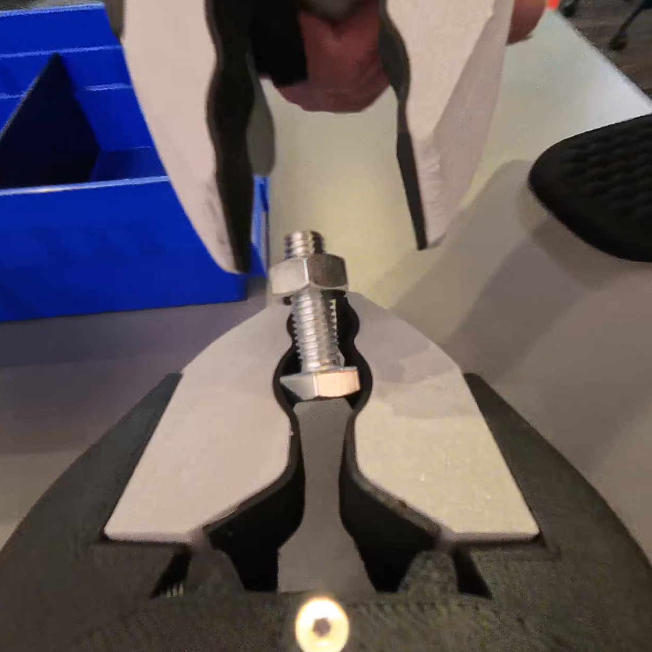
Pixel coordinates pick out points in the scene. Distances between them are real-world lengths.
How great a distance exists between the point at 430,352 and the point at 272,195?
0.269 metres

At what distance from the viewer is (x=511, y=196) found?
32.4 cm

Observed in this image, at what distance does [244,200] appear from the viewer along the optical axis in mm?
98

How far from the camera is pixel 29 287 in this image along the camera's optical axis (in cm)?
24.2

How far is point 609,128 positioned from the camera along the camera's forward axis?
33.5cm

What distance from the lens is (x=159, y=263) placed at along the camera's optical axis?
0.234m

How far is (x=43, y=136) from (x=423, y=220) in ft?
1.041

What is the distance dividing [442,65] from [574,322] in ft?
0.732

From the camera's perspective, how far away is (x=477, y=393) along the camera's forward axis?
0.088 metres

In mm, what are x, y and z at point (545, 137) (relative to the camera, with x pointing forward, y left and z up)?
(366, -188, 161)

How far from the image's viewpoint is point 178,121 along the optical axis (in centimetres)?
9.1

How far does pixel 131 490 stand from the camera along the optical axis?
6.8 centimetres

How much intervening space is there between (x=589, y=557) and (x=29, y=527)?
0.268 feet

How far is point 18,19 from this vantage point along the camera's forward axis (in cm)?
30.5

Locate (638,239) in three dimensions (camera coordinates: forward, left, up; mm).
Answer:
(272, -200, 55)

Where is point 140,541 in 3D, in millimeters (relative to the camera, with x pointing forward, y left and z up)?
(61, 27, -32)
